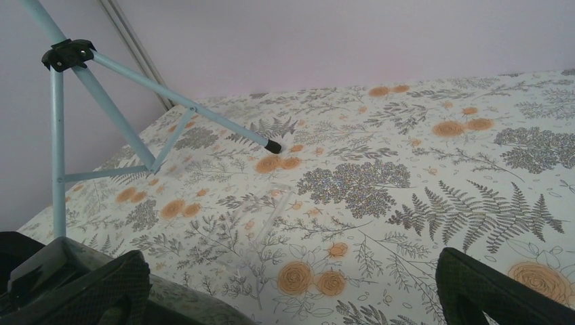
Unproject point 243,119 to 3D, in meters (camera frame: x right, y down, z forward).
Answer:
(-0.101, -0.102, 0.654)

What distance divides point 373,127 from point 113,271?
0.46 m

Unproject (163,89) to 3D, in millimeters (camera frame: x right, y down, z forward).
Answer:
(-181, -110, 420)

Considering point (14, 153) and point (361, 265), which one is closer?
point (361, 265)

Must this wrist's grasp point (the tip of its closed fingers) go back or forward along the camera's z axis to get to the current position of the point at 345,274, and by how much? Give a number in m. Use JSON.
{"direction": "forward", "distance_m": 0.202}

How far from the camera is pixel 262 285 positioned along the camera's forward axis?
316 mm

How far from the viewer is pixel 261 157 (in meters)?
0.51

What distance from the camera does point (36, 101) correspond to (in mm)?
627

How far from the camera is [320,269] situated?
0.31 m

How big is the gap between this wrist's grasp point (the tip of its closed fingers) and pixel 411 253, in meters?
0.24

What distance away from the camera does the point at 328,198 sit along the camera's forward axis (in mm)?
387

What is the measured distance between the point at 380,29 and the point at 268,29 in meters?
0.23

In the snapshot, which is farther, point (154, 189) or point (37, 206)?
point (37, 206)

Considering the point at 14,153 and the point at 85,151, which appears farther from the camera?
the point at 85,151

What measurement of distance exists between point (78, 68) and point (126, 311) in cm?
42.6

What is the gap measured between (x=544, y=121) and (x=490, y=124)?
0.191 feet

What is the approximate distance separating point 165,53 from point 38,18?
1.484ft

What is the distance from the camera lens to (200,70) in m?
0.78

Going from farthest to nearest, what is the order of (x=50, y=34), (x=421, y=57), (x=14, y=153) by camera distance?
(x=14, y=153) > (x=421, y=57) > (x=50, y=34)

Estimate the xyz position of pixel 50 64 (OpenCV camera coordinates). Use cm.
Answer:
(-30.8, -13.0, 37.3)

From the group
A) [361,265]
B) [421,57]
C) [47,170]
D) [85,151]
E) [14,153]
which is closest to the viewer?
[361,265]

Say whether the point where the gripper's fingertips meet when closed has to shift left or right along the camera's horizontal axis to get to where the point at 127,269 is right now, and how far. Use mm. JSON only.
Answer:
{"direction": "left", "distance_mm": 49}

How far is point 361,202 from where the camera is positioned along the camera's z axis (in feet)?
1.20

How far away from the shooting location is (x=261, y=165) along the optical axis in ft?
1.62

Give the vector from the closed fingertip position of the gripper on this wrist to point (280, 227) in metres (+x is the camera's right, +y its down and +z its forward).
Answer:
(-0.013, 0.046, 0.278)

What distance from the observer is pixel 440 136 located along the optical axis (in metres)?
0.41

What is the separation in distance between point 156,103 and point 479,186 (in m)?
0.85
